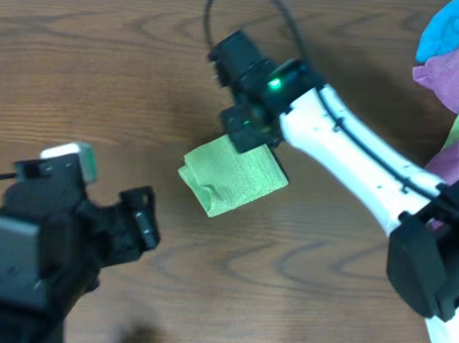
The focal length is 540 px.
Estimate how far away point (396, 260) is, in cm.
49.6
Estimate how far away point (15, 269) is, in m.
0.405
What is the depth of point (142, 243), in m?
0.556
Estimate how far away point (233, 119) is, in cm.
75.1
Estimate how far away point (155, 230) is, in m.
0.560
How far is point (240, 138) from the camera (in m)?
0.751
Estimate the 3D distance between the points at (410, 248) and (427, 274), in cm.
3.7
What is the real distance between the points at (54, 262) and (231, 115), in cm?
37.9
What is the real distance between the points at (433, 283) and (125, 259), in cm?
30.0
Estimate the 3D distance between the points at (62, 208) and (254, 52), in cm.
31.7
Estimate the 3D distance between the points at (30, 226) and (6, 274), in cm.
5.1
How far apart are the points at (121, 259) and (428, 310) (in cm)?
30.5
